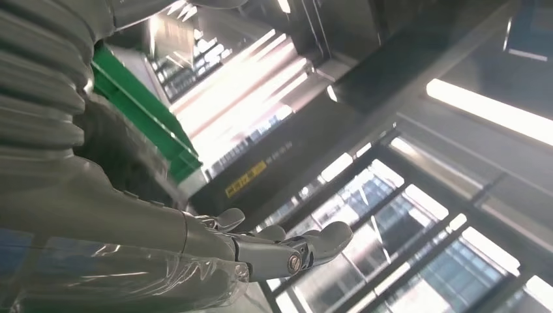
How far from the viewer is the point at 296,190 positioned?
1.605ft

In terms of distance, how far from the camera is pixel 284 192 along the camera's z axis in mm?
485

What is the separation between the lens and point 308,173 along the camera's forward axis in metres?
0.486

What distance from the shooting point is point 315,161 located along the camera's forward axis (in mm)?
485

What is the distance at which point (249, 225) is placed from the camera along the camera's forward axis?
490 mm
